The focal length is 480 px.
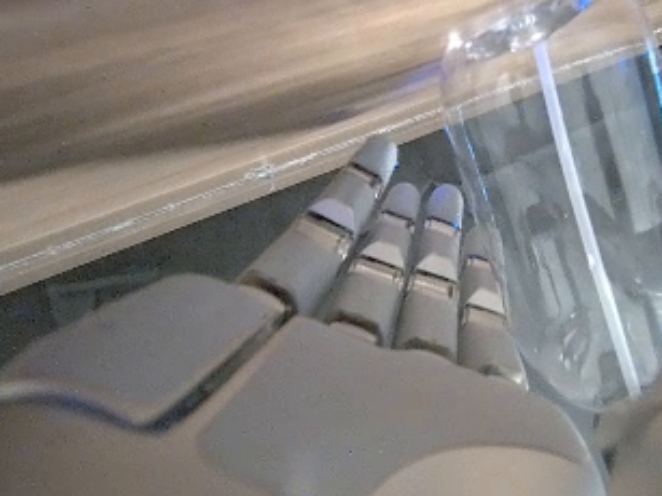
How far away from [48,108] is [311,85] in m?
0.062

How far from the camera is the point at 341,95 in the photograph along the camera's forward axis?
0.541 ft

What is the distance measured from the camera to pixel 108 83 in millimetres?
87

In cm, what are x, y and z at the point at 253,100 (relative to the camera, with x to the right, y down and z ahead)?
(-1.8, -3.4, 13.0)

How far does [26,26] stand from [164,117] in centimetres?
5.6

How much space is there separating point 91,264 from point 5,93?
540 mm

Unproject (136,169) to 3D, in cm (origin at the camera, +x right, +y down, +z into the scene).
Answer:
(-5.6, -2.2, 16.9)

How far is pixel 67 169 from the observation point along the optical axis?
5.44 inches

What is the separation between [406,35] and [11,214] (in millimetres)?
127

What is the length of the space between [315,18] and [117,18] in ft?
0.102

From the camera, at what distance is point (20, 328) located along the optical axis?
0.584 m

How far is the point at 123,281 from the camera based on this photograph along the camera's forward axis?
587 mm

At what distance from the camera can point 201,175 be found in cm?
24.3

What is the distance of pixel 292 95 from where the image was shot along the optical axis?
0.140 metres

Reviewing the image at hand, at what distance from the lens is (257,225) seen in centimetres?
59.3

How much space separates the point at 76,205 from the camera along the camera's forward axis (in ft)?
0.650

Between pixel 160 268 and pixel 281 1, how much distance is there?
21.39 inches

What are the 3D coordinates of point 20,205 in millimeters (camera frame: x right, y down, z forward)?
(-81, -11, 162)
